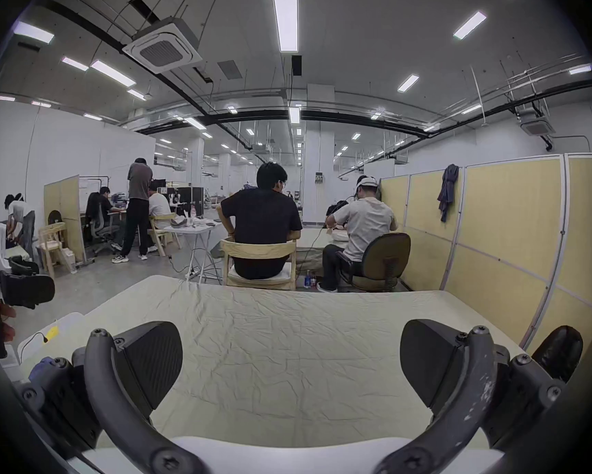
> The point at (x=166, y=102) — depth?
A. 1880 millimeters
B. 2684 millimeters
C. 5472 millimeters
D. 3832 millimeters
C. 5472 millimeters
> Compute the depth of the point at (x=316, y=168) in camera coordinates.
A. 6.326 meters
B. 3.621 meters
A. 6.326 meters
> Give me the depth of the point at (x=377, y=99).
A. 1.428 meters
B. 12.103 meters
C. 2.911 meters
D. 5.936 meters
D. 5.936 meters
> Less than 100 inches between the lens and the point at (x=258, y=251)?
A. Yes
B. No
A. Yes
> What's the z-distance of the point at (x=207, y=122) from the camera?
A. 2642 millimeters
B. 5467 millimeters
B. 5467 millimeters
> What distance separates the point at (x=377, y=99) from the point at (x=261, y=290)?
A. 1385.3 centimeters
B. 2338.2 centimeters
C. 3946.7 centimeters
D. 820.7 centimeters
D. 820.7 centimeters
